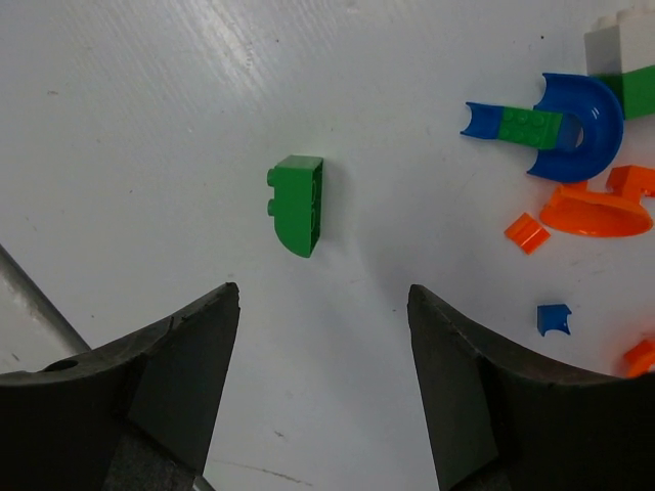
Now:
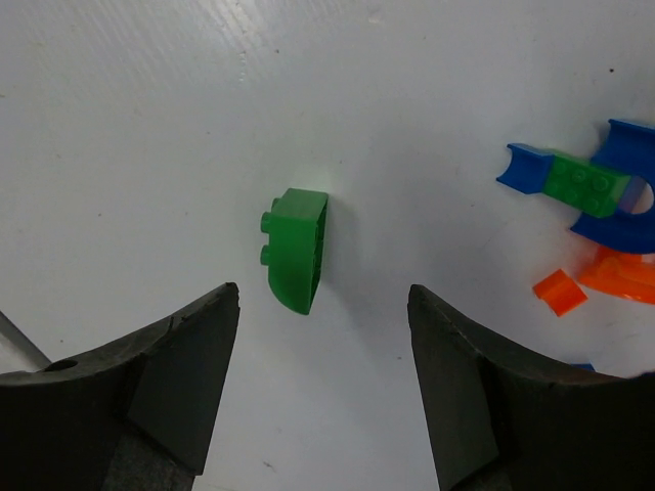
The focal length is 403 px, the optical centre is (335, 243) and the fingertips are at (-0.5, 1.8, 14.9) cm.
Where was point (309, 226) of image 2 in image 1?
[307, 177]
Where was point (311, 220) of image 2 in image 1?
[308, 170]
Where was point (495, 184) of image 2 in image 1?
[460, 137]
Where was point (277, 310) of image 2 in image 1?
[284, 255]
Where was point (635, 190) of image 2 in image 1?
[570, 130]
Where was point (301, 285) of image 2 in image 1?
[302, 231]
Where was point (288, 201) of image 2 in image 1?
[288, 161]
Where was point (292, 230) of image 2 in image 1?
[293, 182]
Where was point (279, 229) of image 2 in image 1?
[282, 180]
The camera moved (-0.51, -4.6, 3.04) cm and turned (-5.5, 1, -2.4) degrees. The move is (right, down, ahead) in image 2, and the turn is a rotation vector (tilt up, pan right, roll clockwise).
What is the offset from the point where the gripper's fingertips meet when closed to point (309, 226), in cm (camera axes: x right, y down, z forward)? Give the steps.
Same point in image 1: (307, 177)
Lens distortion: small
Corrected for the turn = (307, 177) rotated by (5.5, -1, 2.4) degrees = (303, 135)
Parallax in y = 135 - 226 = -91 px
Pixels from centre = 135 - 243 = -108 px
Depth = (focal length * move down - pixels from centre * move ahead) / parallax = (403 * (-4.6) - (-108) * 3.04) / (-91) = (-1853.8 - (-328.32)) / (-91) = -1525.48 / (-91) = 16.8 cm
Right of the camera = (x - centre x) * depth / focal length = (309 - 335) * 16.8 / 403 = -1.1 cm
Down from the camera = (y - centre y) * depth / focal length = (226 - 243) * 16.8 / 403 = -0.7 cm
From the fingertips = (right, down, depth) - fingertips = (-1.1, -0.7, 16.8) - (-0.5, 1.8, 14.9) = (-0.6, -2.5, 1.9) cm
Would closing now pinch that exact spot? no
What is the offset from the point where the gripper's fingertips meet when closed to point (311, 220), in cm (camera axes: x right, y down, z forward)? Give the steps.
Same point in image 1: (308, 170)
Lens distortion: small
Corrected for the turn = (308, 170) rotated by (5.5, -1, 2.4) degrees = (304, 128)
Parallax in y = 128 - 220 = -92 px
Pixels from centre = 128 - 243 = -115 px
Depth = (focal length * move down - pixels from centre * move ahead) / parallax = (403 * (-4.6) - (-115) * 3.04) / (-92) = (-1853.8 - (-349.6)) / (-92) = -1504.2 / (-92) = 16.4 cm
Right of the camera = (x - centre x) * depth / focal length = (311 - 335) * 16.4 / 403 = -1.0 cm
Down from the camera = (y - centre y) * depth / focal length = (220 - 243) * 16.4 / 403 = -0.9 cm
From the fingertips = (right, down, depth) - fingertips = (-1.0, -0.9, 16.4) - (-0.5, 1.8, 14.9) = (-0.5, -2.7, 1.5) cm
Would closing now pinch that exact spot? no
